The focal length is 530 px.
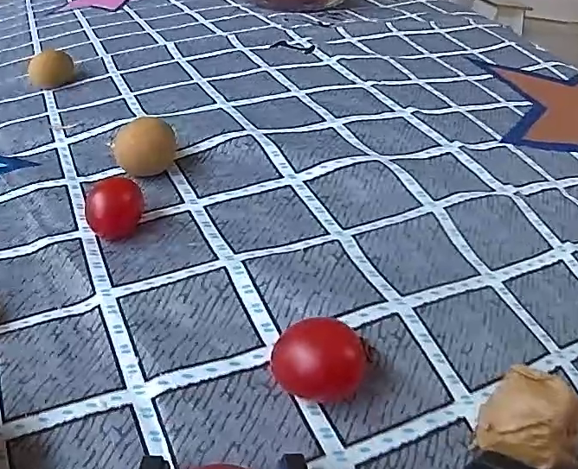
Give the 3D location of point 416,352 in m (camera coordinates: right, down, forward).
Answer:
(0.039, 0.034, 0.154)

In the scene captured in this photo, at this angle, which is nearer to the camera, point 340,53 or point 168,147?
point 168,147

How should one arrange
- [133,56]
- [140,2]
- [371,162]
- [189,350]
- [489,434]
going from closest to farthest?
1. [489,434]
2. [189,350]
3. [371,162]
4. [133,56]
5. [140,2]

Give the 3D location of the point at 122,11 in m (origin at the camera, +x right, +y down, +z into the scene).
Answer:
(-0.138, -0.204, 0.428)

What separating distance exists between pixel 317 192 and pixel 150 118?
0.075m

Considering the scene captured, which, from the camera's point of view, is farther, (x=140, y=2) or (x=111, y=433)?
(x=140, y=2)

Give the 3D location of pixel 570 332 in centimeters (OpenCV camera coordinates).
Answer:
(10.0, 3.0, 16.6)

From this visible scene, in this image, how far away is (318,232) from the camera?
0.643 ft

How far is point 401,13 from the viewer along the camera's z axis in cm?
43.4

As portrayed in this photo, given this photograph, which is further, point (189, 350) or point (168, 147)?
point (168, 147)

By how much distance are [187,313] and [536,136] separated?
0.747 feet

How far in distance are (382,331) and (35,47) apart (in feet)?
1.142

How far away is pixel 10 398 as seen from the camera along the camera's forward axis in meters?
0.131

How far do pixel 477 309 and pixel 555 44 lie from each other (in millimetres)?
2887

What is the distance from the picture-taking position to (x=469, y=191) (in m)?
0.224

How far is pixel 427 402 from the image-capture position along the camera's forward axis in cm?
14.1

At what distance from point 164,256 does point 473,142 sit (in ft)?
0.559

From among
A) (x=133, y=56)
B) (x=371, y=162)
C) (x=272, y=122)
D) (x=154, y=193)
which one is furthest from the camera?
(x=133, y=56)

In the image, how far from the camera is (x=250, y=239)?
0.625ft

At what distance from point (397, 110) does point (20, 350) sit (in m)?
0.221

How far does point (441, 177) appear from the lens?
230 mm

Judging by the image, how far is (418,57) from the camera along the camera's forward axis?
0.357 metres

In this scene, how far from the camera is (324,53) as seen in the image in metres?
0.340
